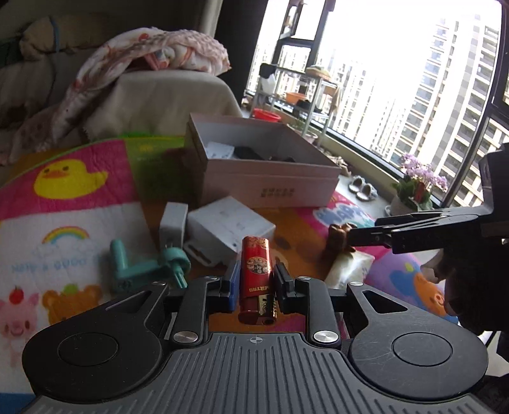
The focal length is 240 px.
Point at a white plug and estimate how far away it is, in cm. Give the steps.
Pixel: (173, 223)
Edges: (159, 224), (185, 228)
Apparent size = √((185 − 159)² + (228 − 224)²) = 26 px
Real size ≈ 2.4 cm
Distance = focal length × real size / apparent size = 240 × 2.4 / 26 = 22.2 cm
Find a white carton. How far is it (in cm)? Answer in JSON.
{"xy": [229, 229], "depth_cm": 23.1}
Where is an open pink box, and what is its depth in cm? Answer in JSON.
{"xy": [270, 188], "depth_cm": 30.4}
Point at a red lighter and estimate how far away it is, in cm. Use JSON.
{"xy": [255, 280], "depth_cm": 12.5}
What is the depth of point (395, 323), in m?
0.060
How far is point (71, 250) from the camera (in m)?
0.180
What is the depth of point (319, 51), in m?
2.231
